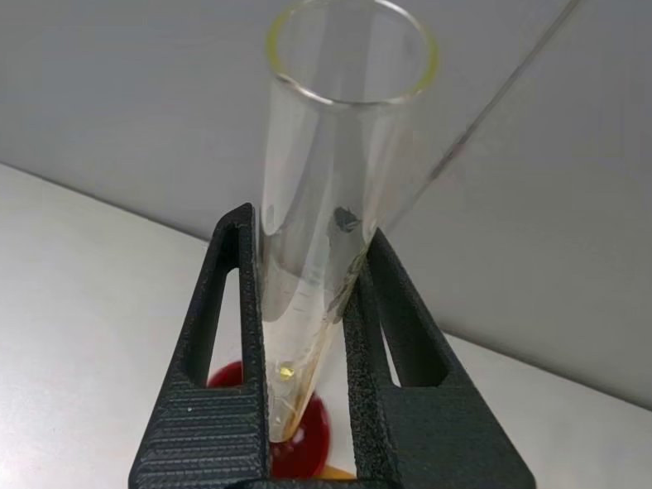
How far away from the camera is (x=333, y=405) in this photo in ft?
1.408

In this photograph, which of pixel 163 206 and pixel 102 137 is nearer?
pixel 102 137

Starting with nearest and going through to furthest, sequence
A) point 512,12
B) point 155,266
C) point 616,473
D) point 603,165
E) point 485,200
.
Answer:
point 512,12, point 603,165, point 485,200, point 155,266, point 616,473

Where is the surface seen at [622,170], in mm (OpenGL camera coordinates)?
(181, 46, -359)

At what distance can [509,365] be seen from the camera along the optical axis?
522mm

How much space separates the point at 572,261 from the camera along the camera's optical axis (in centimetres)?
42.6

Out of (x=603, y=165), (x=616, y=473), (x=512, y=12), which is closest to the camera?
(x=512, y=12)

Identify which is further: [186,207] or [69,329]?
[186,207]

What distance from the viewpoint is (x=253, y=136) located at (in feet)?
1.236

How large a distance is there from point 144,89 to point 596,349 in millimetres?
439

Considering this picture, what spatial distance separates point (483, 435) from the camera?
0.252 feet

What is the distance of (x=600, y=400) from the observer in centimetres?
53.9

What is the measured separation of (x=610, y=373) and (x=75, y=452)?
0.469 meters

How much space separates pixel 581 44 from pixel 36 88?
35.4 centimetres

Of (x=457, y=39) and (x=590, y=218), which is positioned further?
(x=590, y=218)

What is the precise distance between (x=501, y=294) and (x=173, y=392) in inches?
16.72

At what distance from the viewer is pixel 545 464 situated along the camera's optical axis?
18.67 inches

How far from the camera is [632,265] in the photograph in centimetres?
42.0

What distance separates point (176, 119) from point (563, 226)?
0.285 meters

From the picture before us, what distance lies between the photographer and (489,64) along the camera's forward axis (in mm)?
315

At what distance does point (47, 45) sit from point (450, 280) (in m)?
0.358

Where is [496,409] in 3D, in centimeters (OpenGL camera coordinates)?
(14.5, -14.2, -48.8)

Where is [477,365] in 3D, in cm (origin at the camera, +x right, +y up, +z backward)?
(13.3, -10.9, -50.7)
